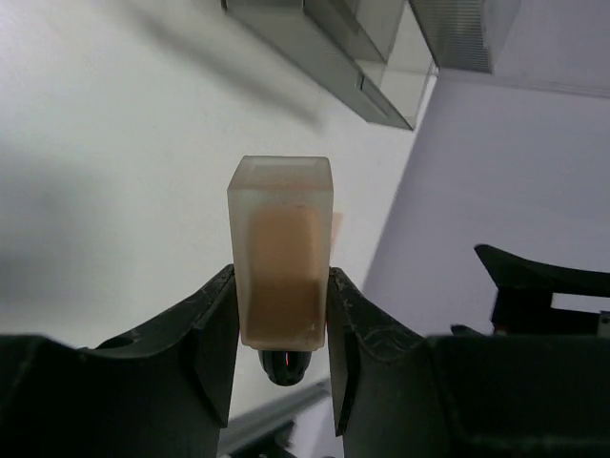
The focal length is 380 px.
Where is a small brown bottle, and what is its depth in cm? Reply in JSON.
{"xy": [281, 249], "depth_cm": 12.3}
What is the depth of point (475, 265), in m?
0.75
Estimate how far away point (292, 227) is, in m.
0.12
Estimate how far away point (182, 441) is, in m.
0.08
